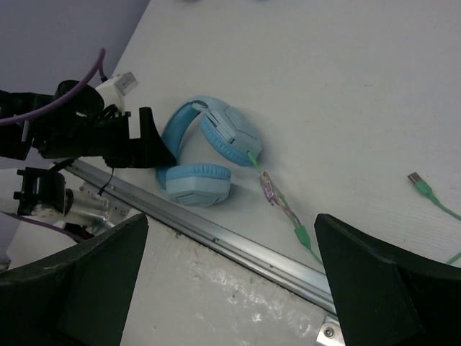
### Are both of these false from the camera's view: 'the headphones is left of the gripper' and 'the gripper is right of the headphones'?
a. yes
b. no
b. no

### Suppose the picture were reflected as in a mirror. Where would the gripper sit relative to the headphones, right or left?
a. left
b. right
a. left

